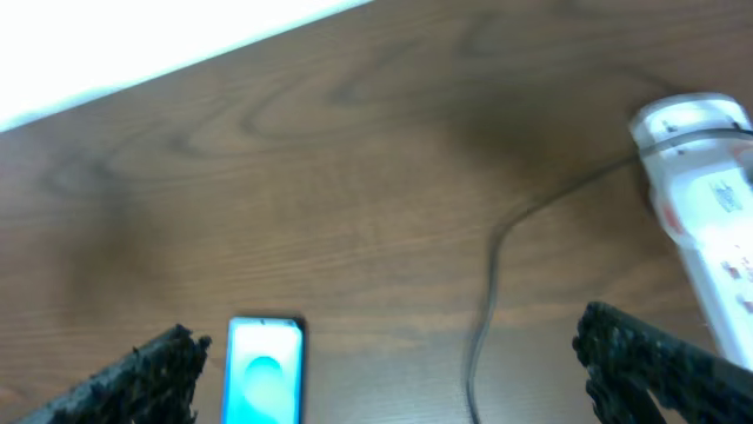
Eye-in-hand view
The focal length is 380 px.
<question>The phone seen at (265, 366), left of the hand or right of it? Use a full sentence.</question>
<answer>Aligning the TCP with the phone seen at (265, 366) requires a shift to the left.</answer>
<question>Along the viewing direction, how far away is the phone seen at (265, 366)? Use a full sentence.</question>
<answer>The photo places the phone seen at (265, 366) at a depth of 0.338 m.</answer>
